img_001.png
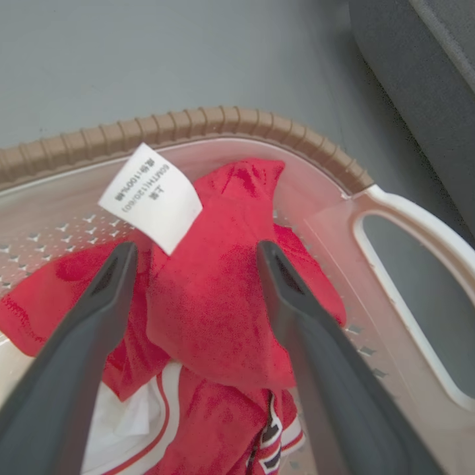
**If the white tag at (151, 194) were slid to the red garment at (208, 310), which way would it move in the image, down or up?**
down

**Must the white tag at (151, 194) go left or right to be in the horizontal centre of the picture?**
right

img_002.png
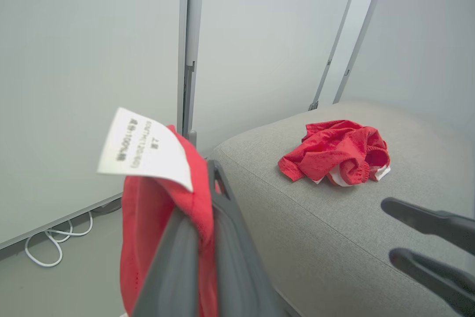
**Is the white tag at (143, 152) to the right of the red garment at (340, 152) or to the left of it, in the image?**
left

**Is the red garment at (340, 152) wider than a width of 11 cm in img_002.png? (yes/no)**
yes

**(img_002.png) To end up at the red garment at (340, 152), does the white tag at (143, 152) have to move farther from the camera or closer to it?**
farther

